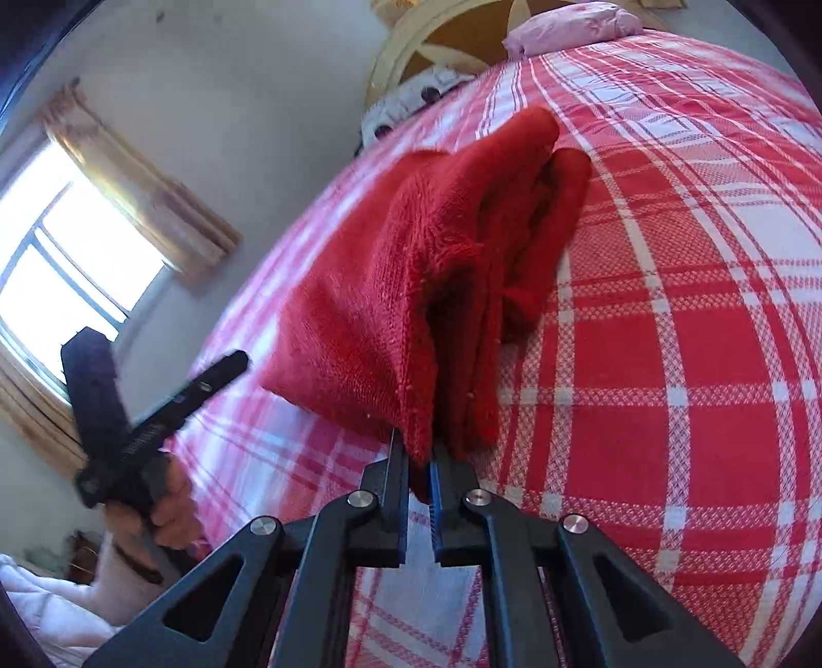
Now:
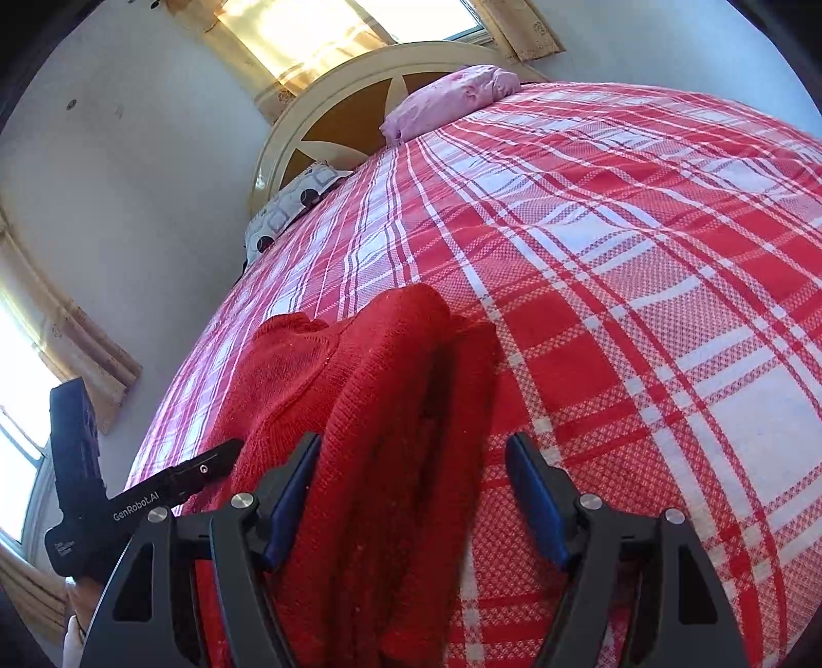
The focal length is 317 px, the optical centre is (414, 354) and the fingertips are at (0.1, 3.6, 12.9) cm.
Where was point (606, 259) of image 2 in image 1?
[677, 142]
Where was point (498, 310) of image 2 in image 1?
[598, 156]
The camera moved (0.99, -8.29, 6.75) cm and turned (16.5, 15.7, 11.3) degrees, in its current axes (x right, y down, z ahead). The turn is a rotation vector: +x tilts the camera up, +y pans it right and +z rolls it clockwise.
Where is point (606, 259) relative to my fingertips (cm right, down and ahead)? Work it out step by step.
Match in image 1: (677, 142)
Lens distortion: too large to triangulate
Depth by eye ≈ 14.2 cm
Right of the camera ≈ 10.4 cm
Down from the camera ≈ -5.1 cm
From the fingertips = (right, down, depth) - fingertips = (10.4, -5.1, 14.2) - (0.1, 3.6, 12.9) = (10.3, -8.7, 1.3) cm
Is that point where the fingertips would close? no
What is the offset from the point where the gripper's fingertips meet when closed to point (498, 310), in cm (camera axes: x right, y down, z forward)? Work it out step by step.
Match in image 1: (598, 156)
Lens distortion: too large to triangulate
Depth by eye ≈ 16.6 cm
Right of the camera = (x - centre x) · depth / focal length = (498 - 414) · 16.6 / 317 = 4.4 cm
Down from the camera = (y - centre y) · depth / focal length = (310 - 354) · 16.6 / 317 = -2.3 cm
From the fingertips = (right, down, depth) - fingertips = (4.4, -2.3, 16.6) - (0.1, 3.6, 12.9) = (4.3, -5.9, 3.7) cm
Is that point where the fingertips would close? no
